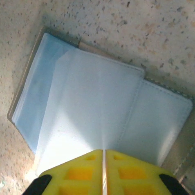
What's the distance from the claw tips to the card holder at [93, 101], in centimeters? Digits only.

4

